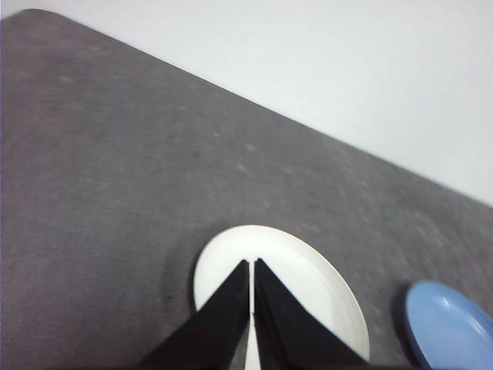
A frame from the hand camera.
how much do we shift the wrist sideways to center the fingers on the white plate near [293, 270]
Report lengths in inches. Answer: right 1.9 inches
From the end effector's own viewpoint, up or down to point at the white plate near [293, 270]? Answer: down
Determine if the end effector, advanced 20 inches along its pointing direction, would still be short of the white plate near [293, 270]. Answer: no
